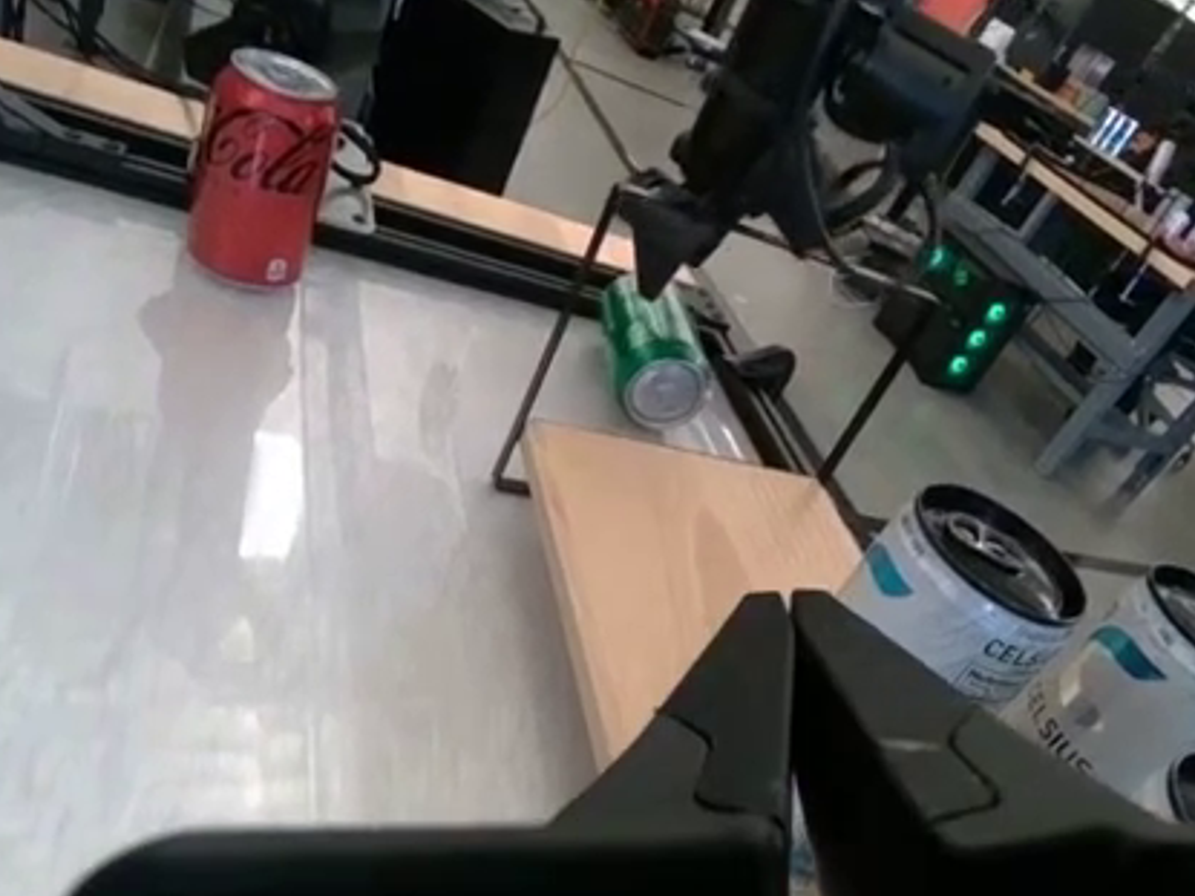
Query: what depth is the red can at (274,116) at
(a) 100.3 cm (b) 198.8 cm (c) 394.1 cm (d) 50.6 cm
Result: d
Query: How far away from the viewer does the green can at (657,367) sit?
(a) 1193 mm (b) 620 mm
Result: b
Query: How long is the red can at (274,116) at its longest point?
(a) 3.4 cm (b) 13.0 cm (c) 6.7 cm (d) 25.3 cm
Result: b
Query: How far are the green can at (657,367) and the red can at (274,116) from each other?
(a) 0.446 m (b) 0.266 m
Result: b
